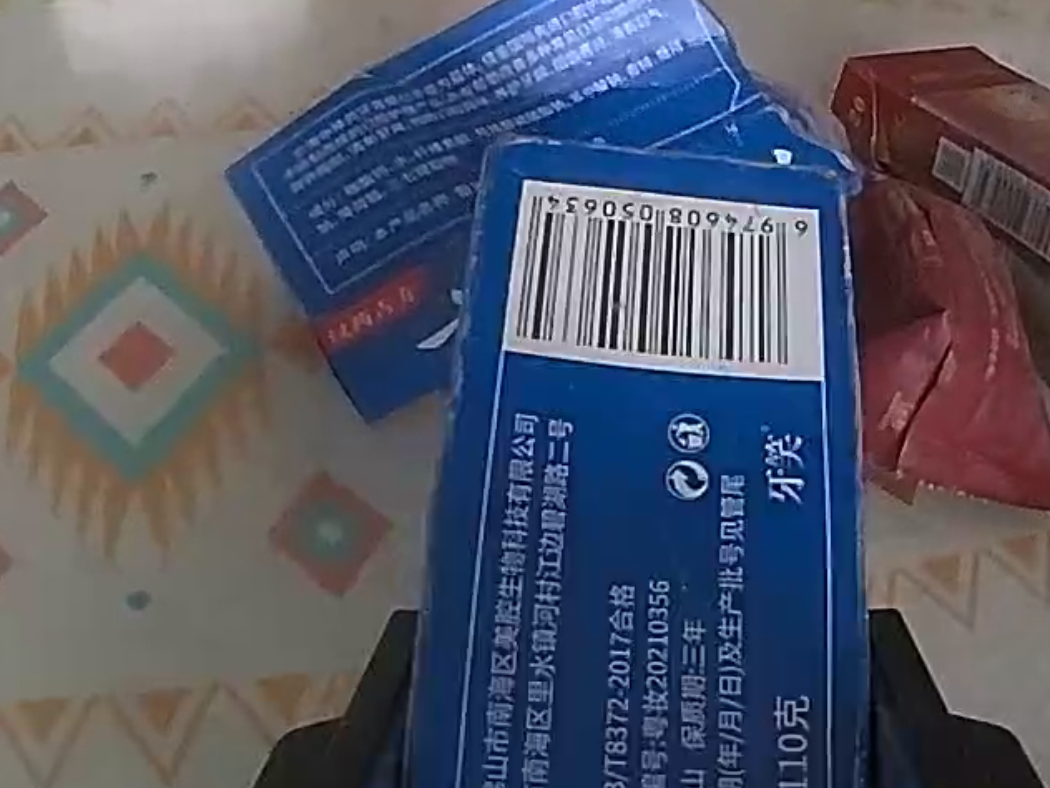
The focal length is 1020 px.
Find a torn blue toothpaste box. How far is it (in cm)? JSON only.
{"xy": [640, 664], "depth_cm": 9.7}
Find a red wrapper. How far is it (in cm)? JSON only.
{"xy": [946, 371], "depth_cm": 19.1}
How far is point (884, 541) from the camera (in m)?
0.200
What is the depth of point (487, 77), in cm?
19.0
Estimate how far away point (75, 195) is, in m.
0.211
